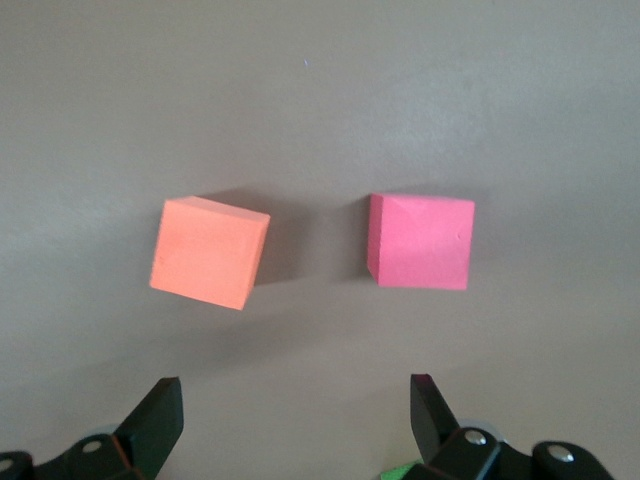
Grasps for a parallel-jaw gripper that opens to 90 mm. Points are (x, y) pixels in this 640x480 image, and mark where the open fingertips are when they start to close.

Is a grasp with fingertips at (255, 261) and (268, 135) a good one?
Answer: No

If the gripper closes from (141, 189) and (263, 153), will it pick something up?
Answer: No

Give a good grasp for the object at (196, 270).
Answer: [[157, 231], [272, 271]]

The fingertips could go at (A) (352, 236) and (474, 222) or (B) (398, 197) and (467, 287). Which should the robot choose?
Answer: A

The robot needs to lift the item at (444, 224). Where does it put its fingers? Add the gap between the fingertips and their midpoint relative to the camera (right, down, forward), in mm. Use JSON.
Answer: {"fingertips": [[414, 179], [426, 293]], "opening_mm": 84, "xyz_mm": [71, -2, 280]}

